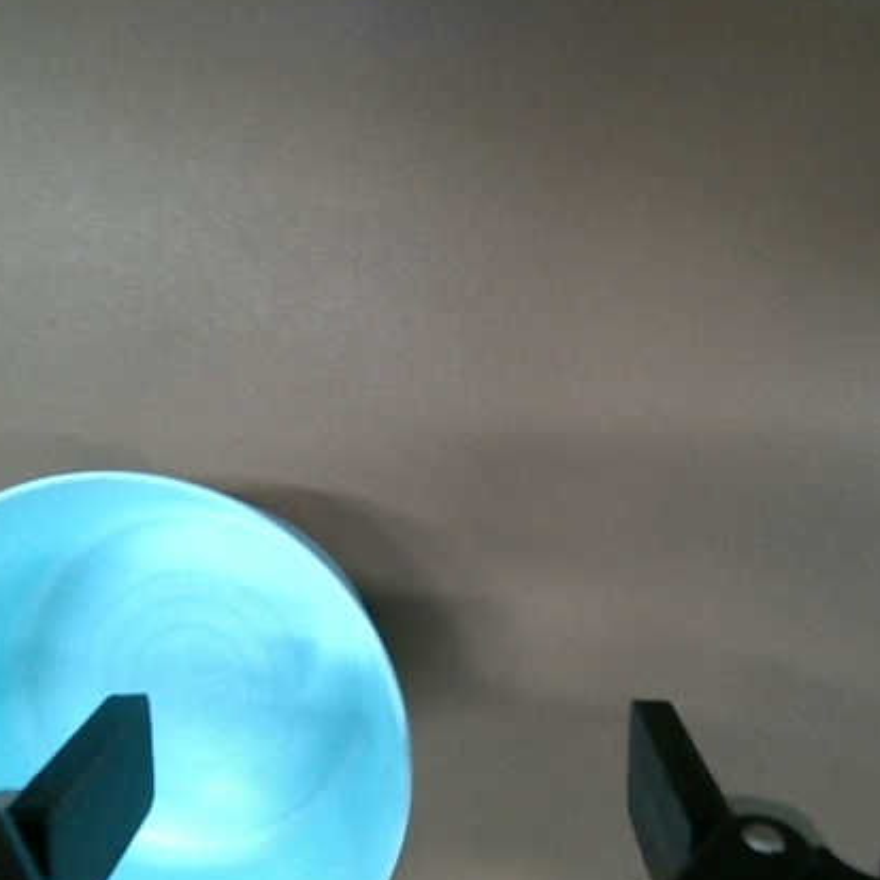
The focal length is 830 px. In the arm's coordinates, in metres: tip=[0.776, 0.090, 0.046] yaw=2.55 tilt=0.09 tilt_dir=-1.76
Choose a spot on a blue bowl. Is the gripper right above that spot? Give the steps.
Blue bowl: pixel (71, 591)
Spot straight below the gripper: (398, 718)
Error right in the image ≈ -0.081 m
Error up in the image ≈ 0.018 m
Image right, in the arm's axes = (cos(yaw), sin(yaw)) = (cos(2.55), sin(2.55)) = (-0.830, 0.558)
Image up, in the arm's axes = (-sin(yaw), cos(yaw)) = (-0.558, -0.830)
Move = error right × image right + error up × image up = -0.081 × (-0.830, 0.558) + 0.018 × (-0.558, -0.830) = (0.057, -0.060) m
Goal = tip + move = (0.776, 0.090) + (0.057, -0.060) = (0.833, 0.030) m
Length of the move = √(0.057² + (-0.060)²) = 0.083 m
Lined up (within 0.02 m)? 0.083 ≥ 0.02, so no
